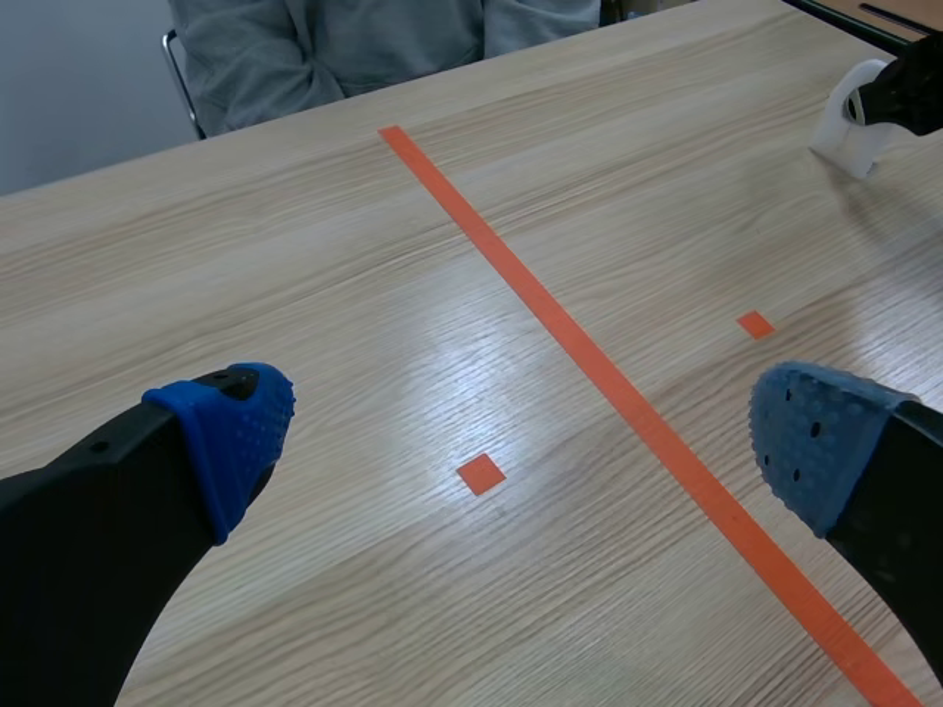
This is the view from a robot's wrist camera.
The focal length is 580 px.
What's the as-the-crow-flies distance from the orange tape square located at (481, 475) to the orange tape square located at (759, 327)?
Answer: around 21.9 centimeters
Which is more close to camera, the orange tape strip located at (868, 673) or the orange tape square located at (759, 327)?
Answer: the orange tape strip
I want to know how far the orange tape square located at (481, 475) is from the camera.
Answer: around 32.6 centimeters
